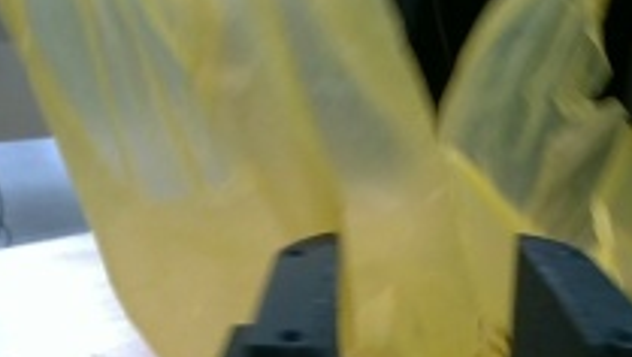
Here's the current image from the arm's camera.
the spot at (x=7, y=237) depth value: 1.926 meters
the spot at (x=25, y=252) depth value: 0.544 meters
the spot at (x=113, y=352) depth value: 0.438 meters
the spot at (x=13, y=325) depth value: 0.456 meters
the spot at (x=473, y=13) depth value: 1.594 meters
